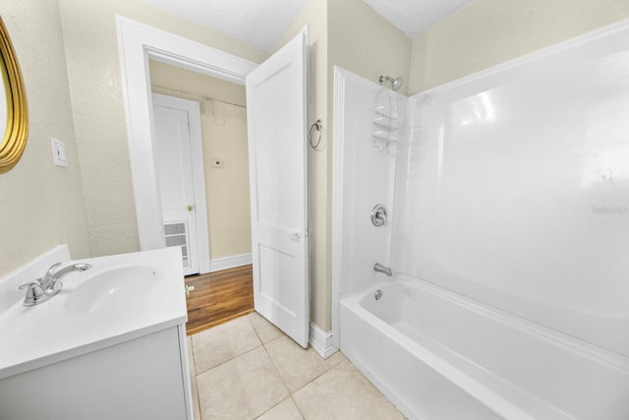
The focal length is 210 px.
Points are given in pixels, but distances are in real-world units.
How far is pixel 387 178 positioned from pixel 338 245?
26.9 inches

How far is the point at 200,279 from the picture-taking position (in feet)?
8.38

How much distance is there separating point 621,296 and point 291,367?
175 cm

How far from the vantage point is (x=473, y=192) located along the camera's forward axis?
1452 mm

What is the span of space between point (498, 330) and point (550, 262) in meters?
0.50

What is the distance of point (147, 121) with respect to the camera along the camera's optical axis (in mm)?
1372

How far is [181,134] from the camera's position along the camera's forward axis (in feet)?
7.93

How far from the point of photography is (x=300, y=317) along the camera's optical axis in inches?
59.6

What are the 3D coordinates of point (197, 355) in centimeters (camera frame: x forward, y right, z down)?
(146, -80, 99)

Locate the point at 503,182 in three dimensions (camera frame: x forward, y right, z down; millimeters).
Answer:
(1323, 1168, -170)

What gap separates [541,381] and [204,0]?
2.94 meters

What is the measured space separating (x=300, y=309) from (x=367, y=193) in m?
0.96

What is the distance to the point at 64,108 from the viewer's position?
3.72 feet

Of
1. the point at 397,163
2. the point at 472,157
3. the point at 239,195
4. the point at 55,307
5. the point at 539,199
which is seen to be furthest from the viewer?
the point at 239,195

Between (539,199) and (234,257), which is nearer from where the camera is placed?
(539,199)

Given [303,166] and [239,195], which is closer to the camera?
[303,166]

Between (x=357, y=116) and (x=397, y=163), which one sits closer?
(x=357, y=116)

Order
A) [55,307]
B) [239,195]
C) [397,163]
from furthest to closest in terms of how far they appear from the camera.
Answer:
[239,195]
[397,163]
[55,307]

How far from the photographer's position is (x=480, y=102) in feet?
4.51

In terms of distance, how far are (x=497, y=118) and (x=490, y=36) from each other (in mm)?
505

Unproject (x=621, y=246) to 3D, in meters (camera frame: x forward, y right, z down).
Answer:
(1.00, 1.43, 0.17)

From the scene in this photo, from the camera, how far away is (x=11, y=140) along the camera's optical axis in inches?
29.6

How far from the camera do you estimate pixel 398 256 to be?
187cm
